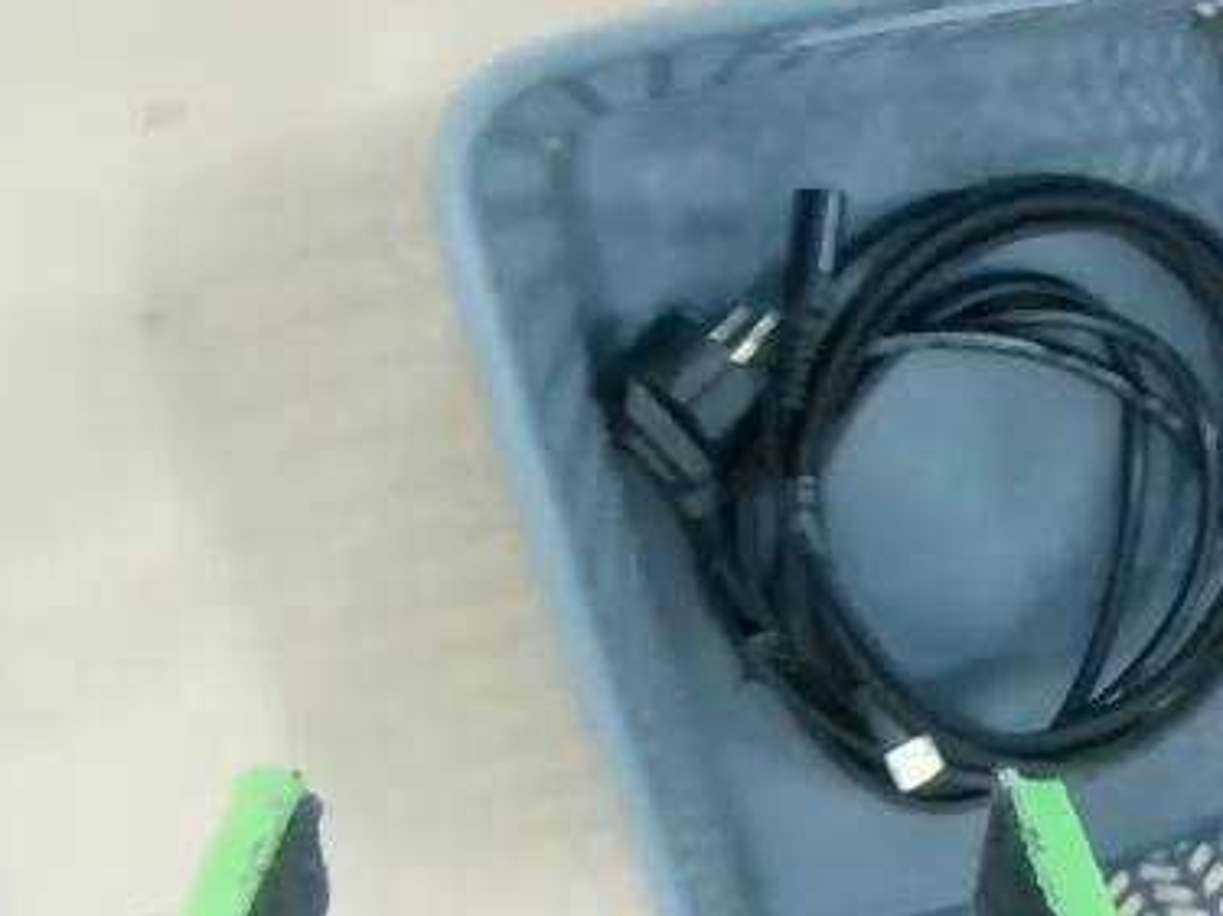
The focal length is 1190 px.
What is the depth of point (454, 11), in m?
0.297
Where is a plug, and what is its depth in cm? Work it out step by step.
Location: (693, 386)
Edges: (617, 392), (754, 422)
Size in pixels = √((754 - 617)² + (422 - 392)²) = 140 px
Actual size ≈ 3.7 cm
Depth = focal length · actual size / size in pixels = 1190 · 3.7 / 140 = 31.4 cm
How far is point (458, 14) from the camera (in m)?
0.297
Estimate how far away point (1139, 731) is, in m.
0.336
